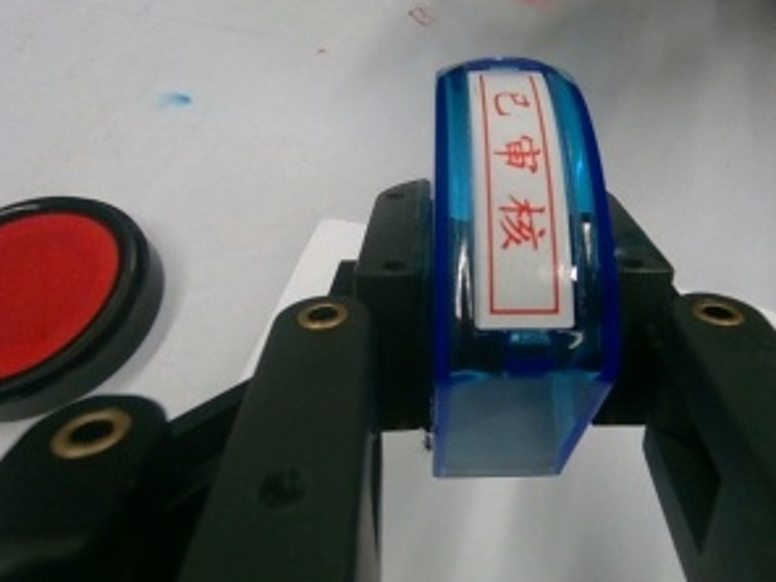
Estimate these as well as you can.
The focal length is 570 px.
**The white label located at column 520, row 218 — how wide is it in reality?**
~1.2 cm

